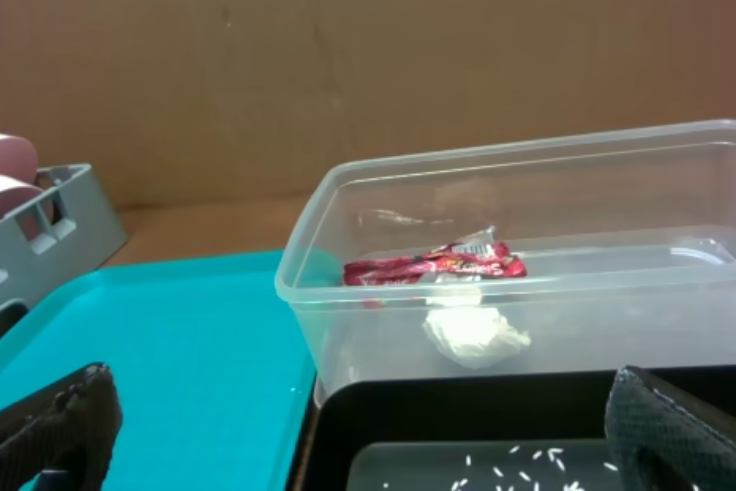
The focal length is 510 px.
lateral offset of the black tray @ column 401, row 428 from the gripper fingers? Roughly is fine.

right 1 inch

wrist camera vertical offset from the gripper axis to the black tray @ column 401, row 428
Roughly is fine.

down 7 inches

